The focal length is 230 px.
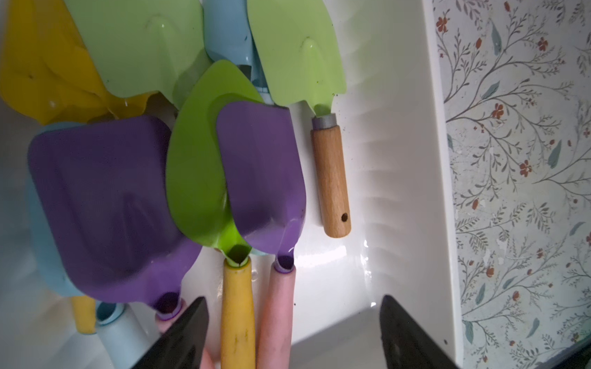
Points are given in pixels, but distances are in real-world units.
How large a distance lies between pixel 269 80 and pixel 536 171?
32.1 centimetres

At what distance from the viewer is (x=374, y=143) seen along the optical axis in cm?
18.0

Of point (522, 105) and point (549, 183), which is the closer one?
point (522, 105)

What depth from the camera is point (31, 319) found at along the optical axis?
0.403 ft

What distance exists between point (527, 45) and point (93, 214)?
395 millimetres

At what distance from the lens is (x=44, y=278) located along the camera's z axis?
124 millimetres

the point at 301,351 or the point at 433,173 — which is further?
the point at 301,351

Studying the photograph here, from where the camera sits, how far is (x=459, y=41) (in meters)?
0.22

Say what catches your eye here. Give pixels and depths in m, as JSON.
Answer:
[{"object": "purple shovel", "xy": [263, 177], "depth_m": 0.133}, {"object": "green shovel", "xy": [197, 154], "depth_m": 0.123}, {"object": "storage box", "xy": [393, 148], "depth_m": 0.166}, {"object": "yellow handle", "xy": [236, 311], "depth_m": 0.146}, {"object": "wood-handled shovel", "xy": [298, 50], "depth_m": 0.150}, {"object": "pink handle", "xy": [279, 311], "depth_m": 0.156}]

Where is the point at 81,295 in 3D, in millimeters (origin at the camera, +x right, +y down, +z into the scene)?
(-115, 56, 126)

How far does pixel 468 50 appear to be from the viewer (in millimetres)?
223

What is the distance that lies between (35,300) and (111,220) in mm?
67

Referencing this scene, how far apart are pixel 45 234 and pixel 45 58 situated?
0.08m

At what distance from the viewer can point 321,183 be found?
0.17m

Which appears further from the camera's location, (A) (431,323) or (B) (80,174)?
(A) (431,323)

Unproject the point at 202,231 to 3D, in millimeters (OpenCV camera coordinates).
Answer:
(-51, 24, 128)

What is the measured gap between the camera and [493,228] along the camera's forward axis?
10.26 inches

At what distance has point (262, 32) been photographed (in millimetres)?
139
